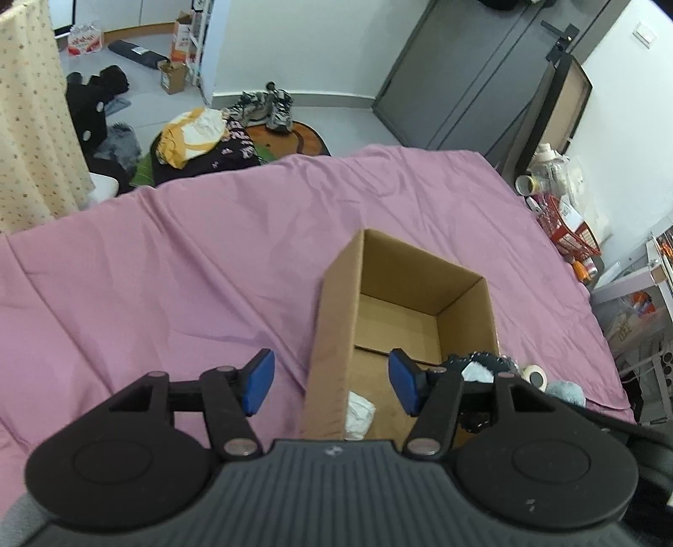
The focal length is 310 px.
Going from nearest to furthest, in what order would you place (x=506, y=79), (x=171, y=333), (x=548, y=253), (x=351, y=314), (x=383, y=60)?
(x=351, y=314) < (x=171, y=333) < (x=548, y=253) < (x=506, y=79) < (x=383, y=60)

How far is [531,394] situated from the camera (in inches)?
2.99

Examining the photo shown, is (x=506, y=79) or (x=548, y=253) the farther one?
(x=506, y=79)

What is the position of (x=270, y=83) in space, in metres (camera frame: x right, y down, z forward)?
(-0.262, -0.835, 1.115)

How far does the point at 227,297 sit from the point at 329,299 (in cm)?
10.0

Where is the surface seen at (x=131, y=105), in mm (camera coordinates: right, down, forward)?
(-840, -730, 954)

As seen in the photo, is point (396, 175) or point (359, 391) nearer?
point (359, 391)

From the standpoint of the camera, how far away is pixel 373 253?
29.8 centimetres

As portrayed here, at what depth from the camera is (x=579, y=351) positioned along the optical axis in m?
0.438

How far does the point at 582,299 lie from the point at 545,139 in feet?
1.509

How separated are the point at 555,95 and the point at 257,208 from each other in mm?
800

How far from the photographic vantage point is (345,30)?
102.0 cm

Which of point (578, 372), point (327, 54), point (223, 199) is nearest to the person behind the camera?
point (223, 199)

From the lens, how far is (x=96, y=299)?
0.241 metres

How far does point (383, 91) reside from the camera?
1437mm

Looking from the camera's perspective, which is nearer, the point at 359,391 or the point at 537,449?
the point at 537,449

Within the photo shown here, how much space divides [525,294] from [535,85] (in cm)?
94.1

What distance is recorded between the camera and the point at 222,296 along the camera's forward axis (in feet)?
0.953

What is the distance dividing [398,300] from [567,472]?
1.021 ft

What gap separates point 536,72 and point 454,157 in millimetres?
741

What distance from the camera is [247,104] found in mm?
1039

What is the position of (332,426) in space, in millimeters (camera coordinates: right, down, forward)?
(0, 93, 184)

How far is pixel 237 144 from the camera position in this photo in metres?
0.830
